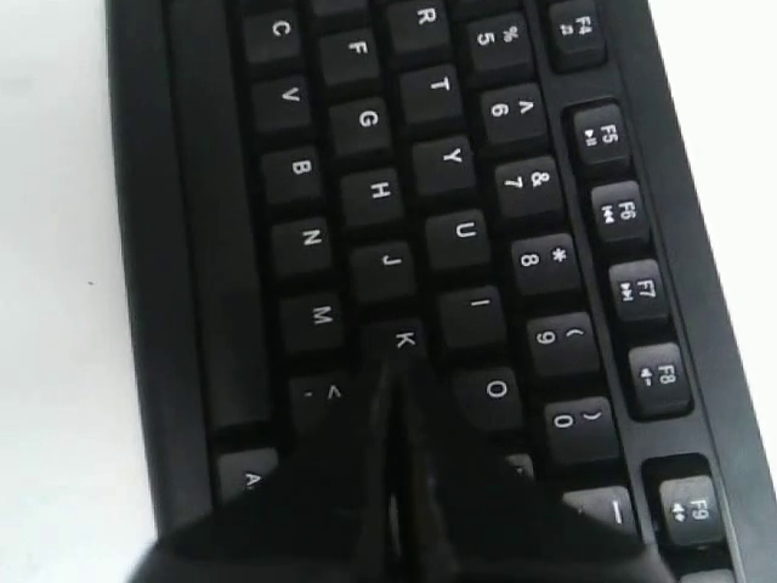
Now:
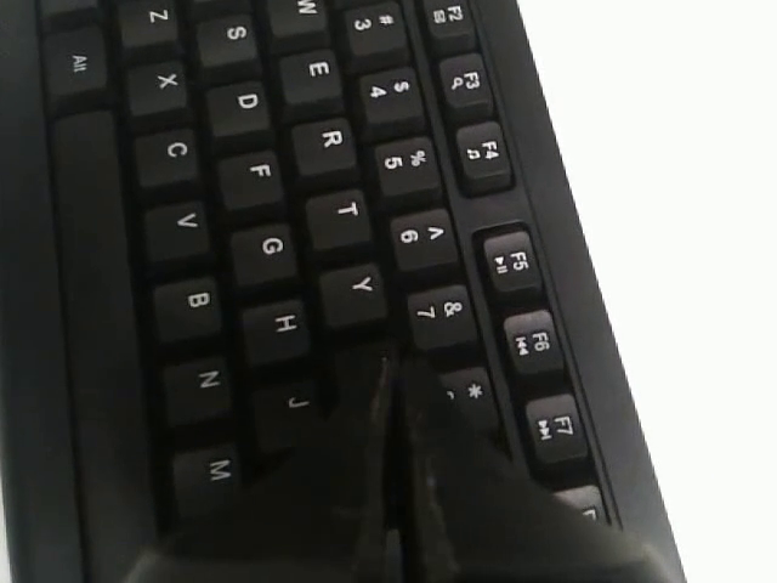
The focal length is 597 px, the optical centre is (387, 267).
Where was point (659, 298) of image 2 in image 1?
[751, 180]
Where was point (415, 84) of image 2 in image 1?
out of view
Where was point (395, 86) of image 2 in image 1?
out of view
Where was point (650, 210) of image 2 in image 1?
[747, 92]
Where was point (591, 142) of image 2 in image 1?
[690, 21]
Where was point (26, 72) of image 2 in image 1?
out of view
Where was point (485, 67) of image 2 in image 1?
out of view
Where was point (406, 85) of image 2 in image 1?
out of view
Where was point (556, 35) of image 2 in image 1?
out of view
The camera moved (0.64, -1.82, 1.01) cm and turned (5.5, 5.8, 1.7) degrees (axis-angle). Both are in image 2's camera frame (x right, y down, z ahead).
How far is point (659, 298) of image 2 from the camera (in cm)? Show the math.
Match in image 1: (751, 180)
Lens distortion: small
Without the rotation = (751, 180) rotated by (-5.5, -5.8, -1.7) degrees = (668, 232)
Disparity in y = 232 − 298 = -66 px
Pixels from centre = 232 − 267 = -35 px
Depth = (focal length × move down − pixels from centre × move ahead) ÷ disparity = (597 × (-1.82) − (-35) × 1.01) ÷ (-66) = (-1086.54 − (-35.35)) ÷ (-66) = -1051.19 ÷ (-66) = 15.9 cm
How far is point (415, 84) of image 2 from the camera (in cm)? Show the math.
Match in image 1: out of view, so can't triangulate
Depth ≈ 15.4 cm
